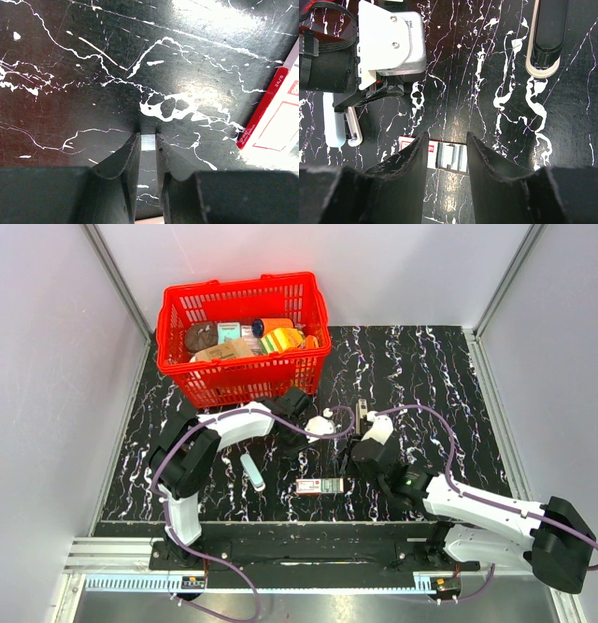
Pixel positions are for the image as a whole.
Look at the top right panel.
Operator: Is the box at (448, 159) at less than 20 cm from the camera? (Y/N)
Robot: N
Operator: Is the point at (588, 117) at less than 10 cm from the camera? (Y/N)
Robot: N
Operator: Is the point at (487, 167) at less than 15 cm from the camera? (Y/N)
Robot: Y
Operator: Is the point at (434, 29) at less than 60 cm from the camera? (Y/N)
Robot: Y
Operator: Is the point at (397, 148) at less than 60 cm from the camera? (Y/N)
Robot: Y
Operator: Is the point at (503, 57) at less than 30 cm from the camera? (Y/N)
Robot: Y
